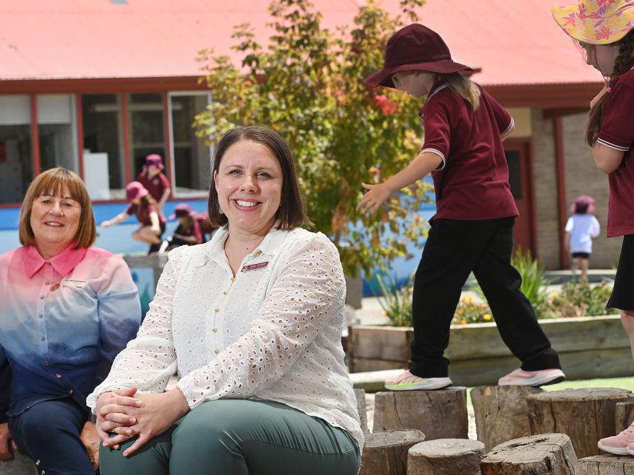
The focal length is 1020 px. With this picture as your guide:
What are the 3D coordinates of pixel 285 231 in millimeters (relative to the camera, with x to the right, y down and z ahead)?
(-98, -20, 3174)

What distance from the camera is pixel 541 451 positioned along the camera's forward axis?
3160mm

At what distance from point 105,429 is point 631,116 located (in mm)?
1999

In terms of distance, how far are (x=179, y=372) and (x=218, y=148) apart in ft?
2.34

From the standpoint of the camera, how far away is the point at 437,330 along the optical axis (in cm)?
459

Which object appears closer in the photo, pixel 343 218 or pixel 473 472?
pixel 473 472

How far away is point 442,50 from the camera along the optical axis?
15.0 ft

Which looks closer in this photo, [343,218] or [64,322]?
[64,322]

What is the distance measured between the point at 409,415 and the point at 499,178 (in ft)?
3.73

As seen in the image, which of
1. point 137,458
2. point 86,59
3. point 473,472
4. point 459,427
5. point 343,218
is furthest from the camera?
point 86,59

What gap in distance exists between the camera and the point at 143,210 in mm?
12937

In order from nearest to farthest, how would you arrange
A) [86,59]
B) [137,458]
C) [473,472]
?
[137,458] → [473,472] → [86,59]

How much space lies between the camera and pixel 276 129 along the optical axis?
9.09 metres

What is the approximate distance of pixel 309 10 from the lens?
16563 mm

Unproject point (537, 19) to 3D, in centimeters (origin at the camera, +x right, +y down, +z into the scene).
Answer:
(401, -397, 1853)

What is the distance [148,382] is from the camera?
120 inches

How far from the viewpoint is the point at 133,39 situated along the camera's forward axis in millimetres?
15353

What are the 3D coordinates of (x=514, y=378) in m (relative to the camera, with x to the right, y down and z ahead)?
(0.89, 0.64, 4.59)

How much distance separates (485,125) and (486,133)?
4cm

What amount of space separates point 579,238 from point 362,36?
22.4 ft

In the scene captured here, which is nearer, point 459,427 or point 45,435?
point 45,435

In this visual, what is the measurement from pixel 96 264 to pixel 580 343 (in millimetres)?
4252

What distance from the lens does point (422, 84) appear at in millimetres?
4643
